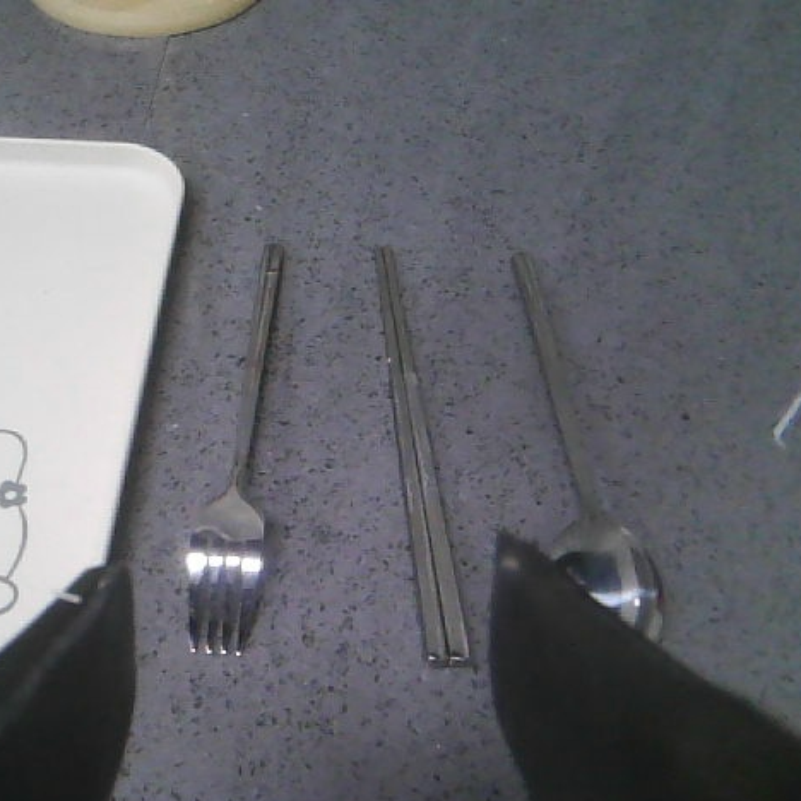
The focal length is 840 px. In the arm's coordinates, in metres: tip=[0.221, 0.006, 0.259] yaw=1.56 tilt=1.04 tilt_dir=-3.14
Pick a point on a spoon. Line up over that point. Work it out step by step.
Spoon: at (598, 548)
Going straight down, the gripper lands: below the picture
Gap right in the picture ~ 0.090 m
Gap up in the picture ~ 0.090 m
Picture right, in the arm's axes = (cos(yaw), sin(yaw)) = (cos(1.56), sin(1.56)) = (0.011, 1.000)
Picture up, in the arm's axes = (-sin(yaw), cos(yaw)) = (-1.000, 0.011)
Move = gap right * picture right + gap up * picture up = 0.090 * (0.011, 1.000) + 0.090 * (-1.000, 0.011) = (-0.089, 0.091) m
New position = tip + move = (0.221, 0.006) + (-0.089, 0.091) = (0.132, 0.097) m
Length of the move = sqrt((-0.089)**2 + 0.091**2) = 0.127 m
Lined up before moving (within 0.02 m)? 0.127 >= 0.02, so no
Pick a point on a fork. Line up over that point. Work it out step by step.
Fork: at (225, 560)
Going straight down, the gripper lands: below the picture
Gap right in the picture ~ -0.036 m
Gap up in the picture ~ 0.086 m
Picture right, in the arm's axes = (cos(yaw), sin(yaw)) = (cos(1.56), sin(1.56)) = (0.011, 1.000)
Picture up, in the arm's axes = (-sin(yaw), cos(yaw)) = (-1.000, 0.011)
Move = gap right * picture right + gap up * picture up = -0.036 * (0.011, 1.000) + 0.086 * (-1.000, 0.011) = (-0.086, -0.035) m
New position = tip + move = (0.221, 0.006) + (-0.086, -0.035) = (0.135, -0.029) m
Length of the move = sqrt((-0.086)**2 + (-0.035)**2) = 0.093 m
Lined up before moving (within 0.02 m)? 0.093 >= 0.02, so no
